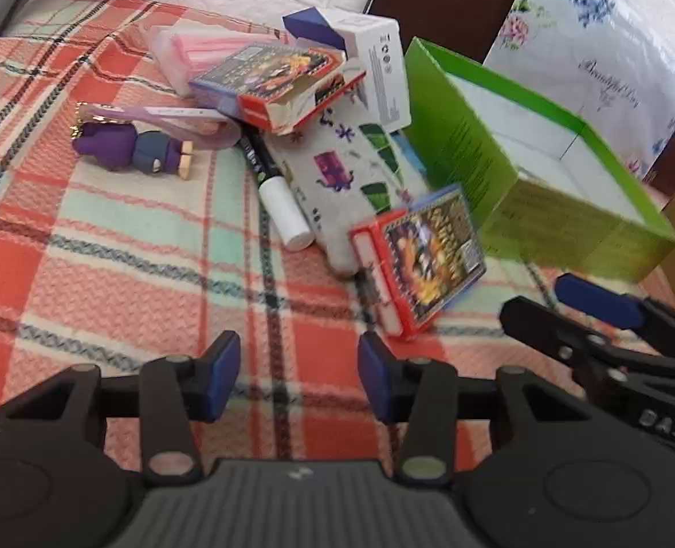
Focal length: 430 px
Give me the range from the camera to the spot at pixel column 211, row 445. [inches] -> ~5.7 in.
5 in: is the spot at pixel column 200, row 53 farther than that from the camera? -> Yes.
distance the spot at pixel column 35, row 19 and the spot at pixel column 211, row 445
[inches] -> ~15.8 in.
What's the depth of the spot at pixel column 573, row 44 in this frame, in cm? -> ~48.1 cm.
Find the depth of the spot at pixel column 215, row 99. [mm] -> ~233 mm.
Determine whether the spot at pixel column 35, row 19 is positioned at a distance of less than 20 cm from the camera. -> No.
